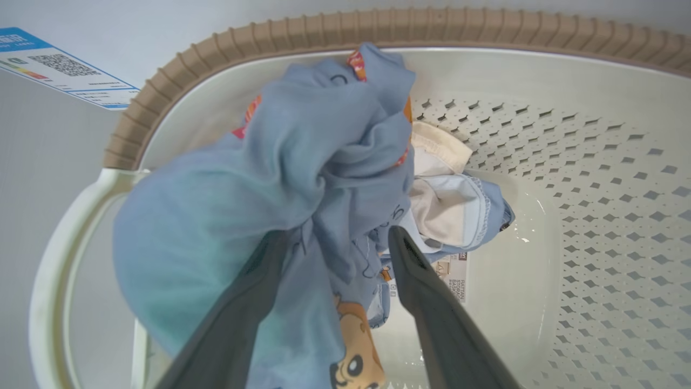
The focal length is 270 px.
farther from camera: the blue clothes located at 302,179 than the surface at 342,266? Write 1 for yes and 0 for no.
0
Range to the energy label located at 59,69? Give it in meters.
0.144
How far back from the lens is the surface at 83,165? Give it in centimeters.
25.3
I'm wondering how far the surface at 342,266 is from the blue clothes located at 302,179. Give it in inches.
1.6
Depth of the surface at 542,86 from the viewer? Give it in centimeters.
11.1
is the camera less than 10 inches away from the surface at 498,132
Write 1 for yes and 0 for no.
1
